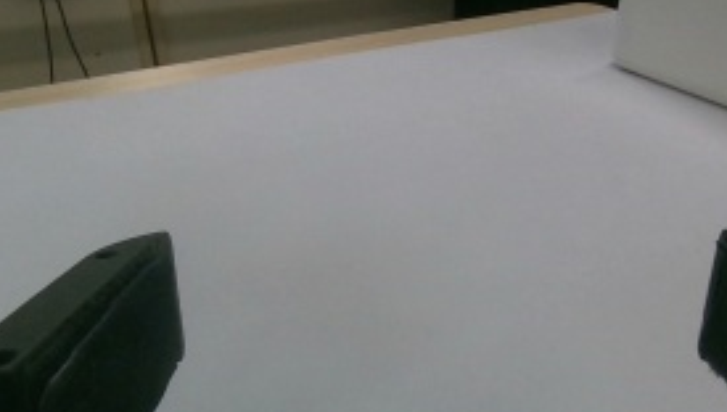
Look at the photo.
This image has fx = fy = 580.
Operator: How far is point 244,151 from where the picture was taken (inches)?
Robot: Around 12.8 in.
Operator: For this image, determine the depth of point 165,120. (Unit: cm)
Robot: Around 35.6 cm.
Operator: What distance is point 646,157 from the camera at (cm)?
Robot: Around 33.1 cm.
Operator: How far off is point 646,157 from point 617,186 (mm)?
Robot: Around 45 mm.
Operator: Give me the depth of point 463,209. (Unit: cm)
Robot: Around 28.2 cm.
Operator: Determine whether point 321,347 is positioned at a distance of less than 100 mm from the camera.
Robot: Nope.
